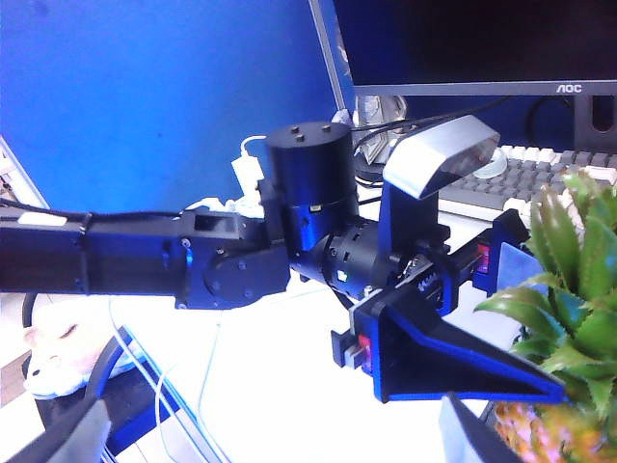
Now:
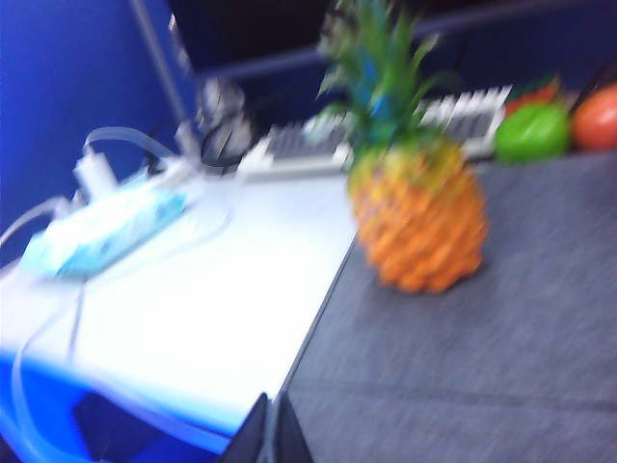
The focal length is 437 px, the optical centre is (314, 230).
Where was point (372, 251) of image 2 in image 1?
out of view
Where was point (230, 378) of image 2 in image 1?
out of view
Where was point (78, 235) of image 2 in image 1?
hidden
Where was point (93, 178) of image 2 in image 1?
[245, 181]
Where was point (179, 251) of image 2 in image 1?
[311, 296]
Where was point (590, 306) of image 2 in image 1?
out of view
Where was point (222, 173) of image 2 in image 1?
[369, 185]
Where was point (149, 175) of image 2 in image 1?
hidden
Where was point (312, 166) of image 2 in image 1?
[472, 213]
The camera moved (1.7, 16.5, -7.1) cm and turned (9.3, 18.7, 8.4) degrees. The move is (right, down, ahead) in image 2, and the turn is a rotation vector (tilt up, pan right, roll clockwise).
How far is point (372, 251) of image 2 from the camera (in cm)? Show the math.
In image 1: out of view, so can't triangulate
Depth ≈ 35.9 cm
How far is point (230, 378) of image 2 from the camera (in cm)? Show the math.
In image 1: out of view, so can't triangulate
Depth ≈ 36.4 cm
